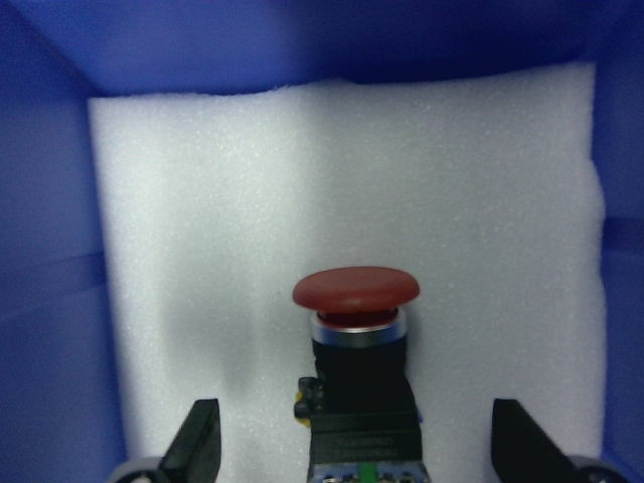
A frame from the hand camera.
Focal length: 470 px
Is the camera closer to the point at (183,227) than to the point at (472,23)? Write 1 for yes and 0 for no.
0

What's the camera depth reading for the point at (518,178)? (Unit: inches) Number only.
6.2

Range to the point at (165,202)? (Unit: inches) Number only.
6.4

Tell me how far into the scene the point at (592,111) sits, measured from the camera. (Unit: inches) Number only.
6.1

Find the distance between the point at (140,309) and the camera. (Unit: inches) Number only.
6.5

